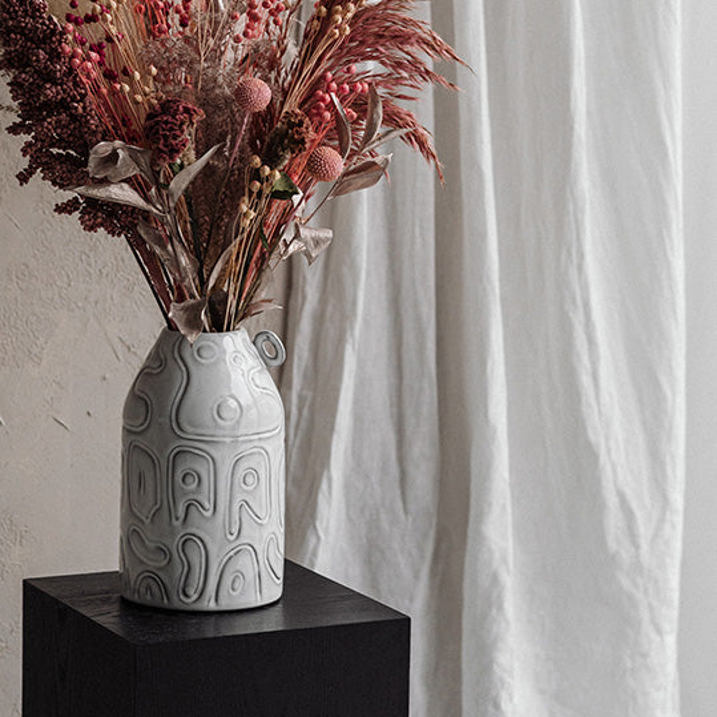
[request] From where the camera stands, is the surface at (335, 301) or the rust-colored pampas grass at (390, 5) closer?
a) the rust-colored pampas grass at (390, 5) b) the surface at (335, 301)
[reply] a
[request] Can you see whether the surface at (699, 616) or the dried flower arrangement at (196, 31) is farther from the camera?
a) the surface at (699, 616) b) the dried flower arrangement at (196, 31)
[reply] a
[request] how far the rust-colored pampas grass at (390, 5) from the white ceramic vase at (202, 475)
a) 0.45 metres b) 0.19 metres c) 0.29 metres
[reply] a
